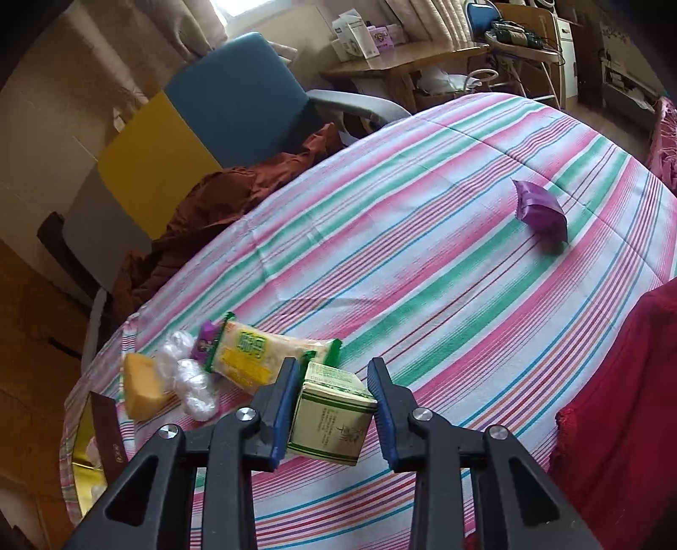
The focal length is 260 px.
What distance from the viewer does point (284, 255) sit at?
0.29 metres

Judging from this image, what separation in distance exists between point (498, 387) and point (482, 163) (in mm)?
247

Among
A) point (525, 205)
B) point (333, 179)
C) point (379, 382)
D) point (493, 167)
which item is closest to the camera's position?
point (379, 382)

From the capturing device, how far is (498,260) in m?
0.18

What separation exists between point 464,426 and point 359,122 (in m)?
1.25

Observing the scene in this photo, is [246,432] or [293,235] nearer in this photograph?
[246,432]

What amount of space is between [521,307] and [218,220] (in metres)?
0.49

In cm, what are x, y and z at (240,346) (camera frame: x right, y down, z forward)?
(-7.6, 4.2, 20.0)

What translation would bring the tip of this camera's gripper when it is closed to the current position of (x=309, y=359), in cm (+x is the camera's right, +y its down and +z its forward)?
(-1.7, 0.7, 4.4)

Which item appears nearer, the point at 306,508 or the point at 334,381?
the point at 334,381

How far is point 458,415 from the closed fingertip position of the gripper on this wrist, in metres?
0.09

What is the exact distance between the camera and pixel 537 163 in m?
0.20

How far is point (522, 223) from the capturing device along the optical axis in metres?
0.19

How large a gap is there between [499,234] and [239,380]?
254mm

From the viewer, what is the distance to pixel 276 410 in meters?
0.08

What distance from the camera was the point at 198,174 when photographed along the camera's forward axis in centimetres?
71.8

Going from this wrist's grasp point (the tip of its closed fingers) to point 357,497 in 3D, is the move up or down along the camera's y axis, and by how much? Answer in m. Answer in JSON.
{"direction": "down", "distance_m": 0.103}

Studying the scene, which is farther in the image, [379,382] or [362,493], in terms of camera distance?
[362,493]

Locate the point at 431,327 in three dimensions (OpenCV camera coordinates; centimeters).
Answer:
(7.4, 2.4, 18.3)

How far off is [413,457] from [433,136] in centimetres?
37.9

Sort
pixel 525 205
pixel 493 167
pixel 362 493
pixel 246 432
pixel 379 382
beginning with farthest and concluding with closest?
pixel 493 167
pixel 525 205
pixel 362 493
pixel 379 382
pixel 246 432

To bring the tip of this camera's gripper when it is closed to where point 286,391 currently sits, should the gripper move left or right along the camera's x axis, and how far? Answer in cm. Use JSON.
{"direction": "left", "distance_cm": 1.8}

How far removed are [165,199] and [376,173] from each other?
2.570ft

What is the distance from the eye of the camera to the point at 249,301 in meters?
0.28

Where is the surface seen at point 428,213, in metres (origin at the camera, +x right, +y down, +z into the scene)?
(0.095, -0.081, 0.237)

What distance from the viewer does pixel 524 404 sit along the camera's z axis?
4.87 inches

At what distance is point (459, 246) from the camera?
0.21 m
